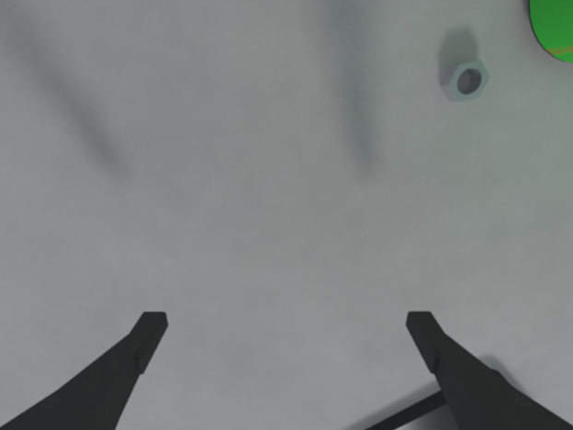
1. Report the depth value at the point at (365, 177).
5.0 inches.
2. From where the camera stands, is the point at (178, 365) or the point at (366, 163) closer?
The point at (366, 163).
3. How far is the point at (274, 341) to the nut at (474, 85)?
6.1 inches.
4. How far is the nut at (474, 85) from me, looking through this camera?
4.3 inches.
